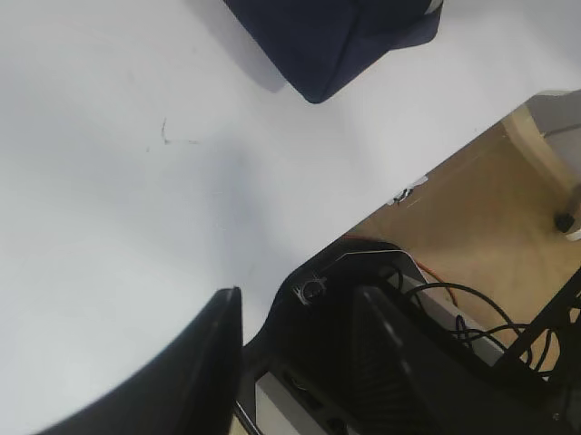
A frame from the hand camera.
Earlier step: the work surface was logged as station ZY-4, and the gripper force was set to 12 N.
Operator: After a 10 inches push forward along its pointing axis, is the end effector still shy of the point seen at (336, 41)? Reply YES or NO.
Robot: NO
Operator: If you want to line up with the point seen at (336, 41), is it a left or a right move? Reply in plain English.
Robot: To reach the point seen at (336, 41), the hand has to go right.
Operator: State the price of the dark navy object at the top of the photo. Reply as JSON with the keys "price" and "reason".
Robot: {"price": null, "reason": "The price can't be told from the photo."}
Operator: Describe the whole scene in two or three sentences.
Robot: A smooth white surface fills much of the view, with a dark navy object resting on it at the top. Two blurred dark gripper fingers reach in from the bottom. Beyond the edge of the surface, a tan floor, some cables and a black object can be seen.
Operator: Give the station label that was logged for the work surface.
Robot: Station ZY-4
